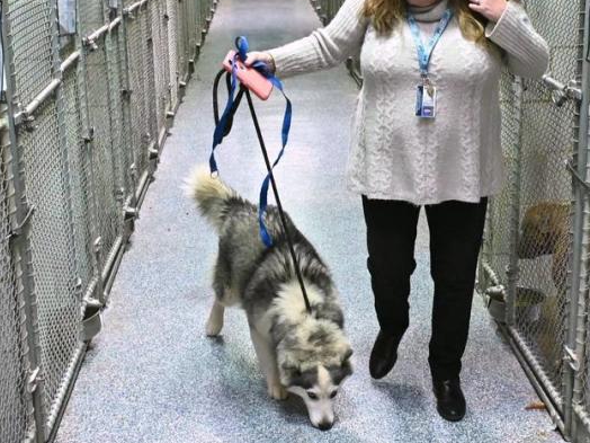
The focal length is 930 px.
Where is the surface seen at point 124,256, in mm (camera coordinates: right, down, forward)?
(-893, 183, 4902)

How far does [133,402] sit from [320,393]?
721 millimetres

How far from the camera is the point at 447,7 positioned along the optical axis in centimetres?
287

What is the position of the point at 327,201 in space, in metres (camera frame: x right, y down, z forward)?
(0.20, -0.12, 5.74)

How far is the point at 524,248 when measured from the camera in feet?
12.1

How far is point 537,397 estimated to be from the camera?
338 cm

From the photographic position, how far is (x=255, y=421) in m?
3.28

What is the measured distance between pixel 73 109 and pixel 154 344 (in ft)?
3.33

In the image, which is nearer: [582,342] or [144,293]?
[582,342]

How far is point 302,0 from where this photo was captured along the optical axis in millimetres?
17741

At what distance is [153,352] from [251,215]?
70 centimetres

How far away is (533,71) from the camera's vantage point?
113 inches

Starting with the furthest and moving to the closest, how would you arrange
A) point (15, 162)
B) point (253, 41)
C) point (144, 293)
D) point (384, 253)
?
point (253, 41) > point (144, 293) > point (384, 253) > point (15, 162)

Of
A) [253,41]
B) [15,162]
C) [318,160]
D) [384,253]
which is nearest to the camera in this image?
[15,162]

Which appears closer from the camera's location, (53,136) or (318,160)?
(53,136)

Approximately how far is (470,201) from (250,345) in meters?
1.32

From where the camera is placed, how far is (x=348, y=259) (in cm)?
482

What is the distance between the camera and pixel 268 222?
365 cm

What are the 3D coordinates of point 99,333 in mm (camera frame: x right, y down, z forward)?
(-826, 471, 3957)

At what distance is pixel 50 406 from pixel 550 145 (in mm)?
1975

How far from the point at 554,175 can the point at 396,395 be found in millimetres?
983

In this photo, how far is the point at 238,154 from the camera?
6805mm

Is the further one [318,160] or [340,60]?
[318,160]
